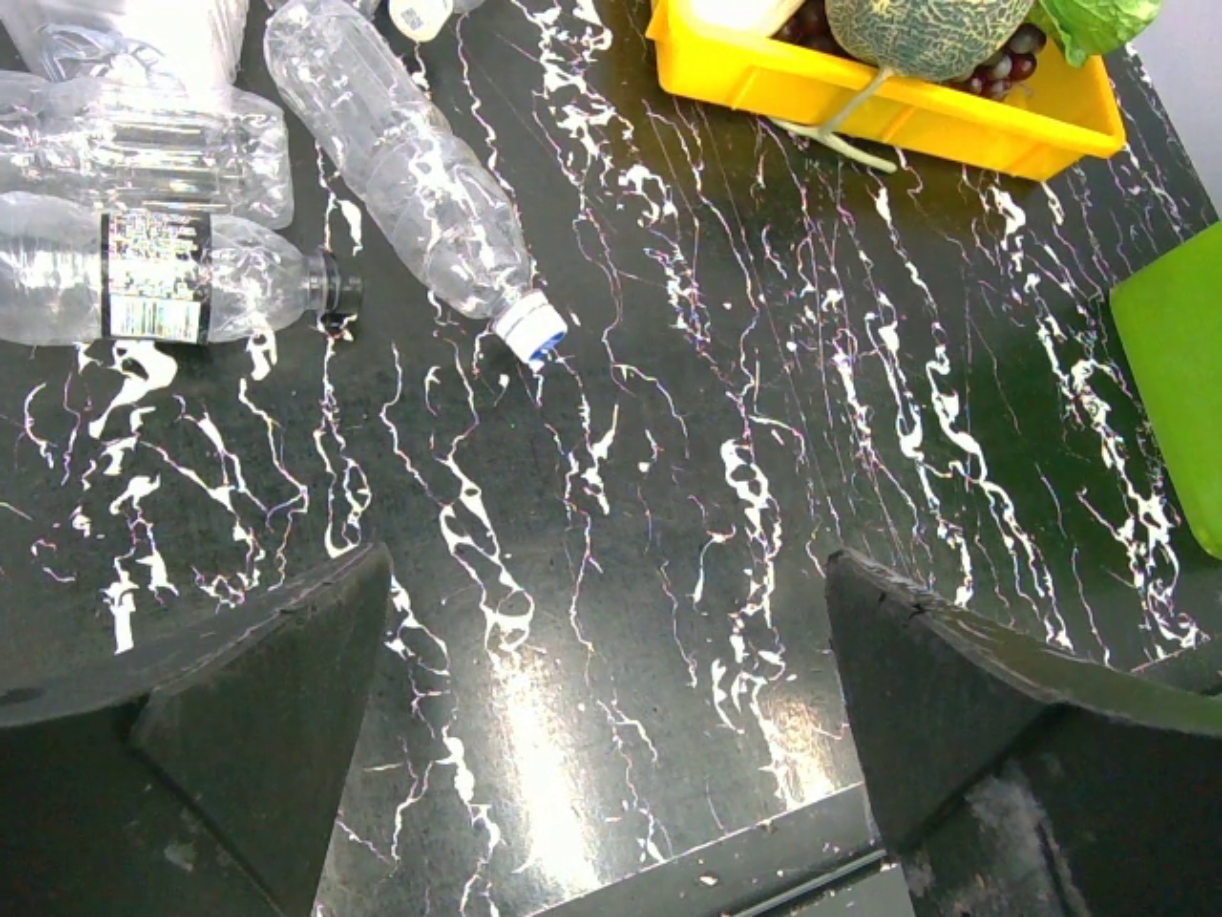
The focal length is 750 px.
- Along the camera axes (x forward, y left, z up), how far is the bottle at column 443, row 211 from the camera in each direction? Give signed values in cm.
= (36.3, 8.3, 12.4)
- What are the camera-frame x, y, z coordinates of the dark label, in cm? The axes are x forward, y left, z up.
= (31.0, 19.3, 8.9)
